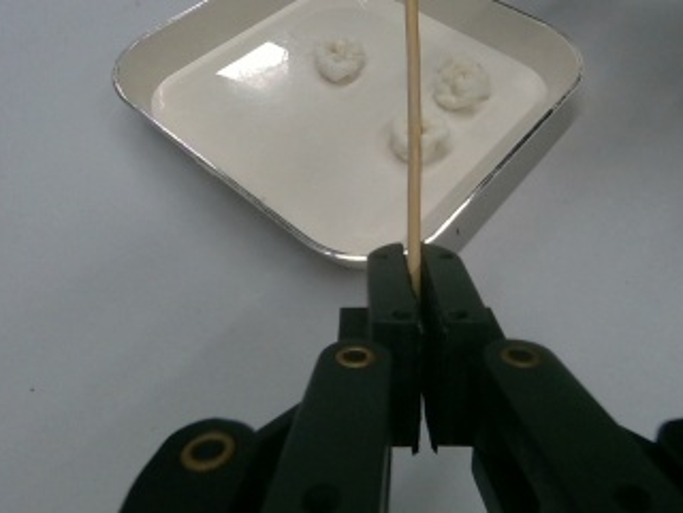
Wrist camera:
- Which of the two, point 421,366 or the tray at pixel 272,118, is further from the camera?
- The tray at pixel 272,118.
- how far the tray at pixel 272,118 from point 543,167
- 11.2 centimetres.
- Need depth of point 225,131 from the camera.
- 19.0 centimetres.
- Could you work out the distance between point 225,131 and point 611,107?
- 16.7 centimetres.
- Estimate how far from the lens point 7,349 is.
- 14.6 centimetres.
- How far off is point 543,167 from whoever took this picture?
- 18.1 centimetres.
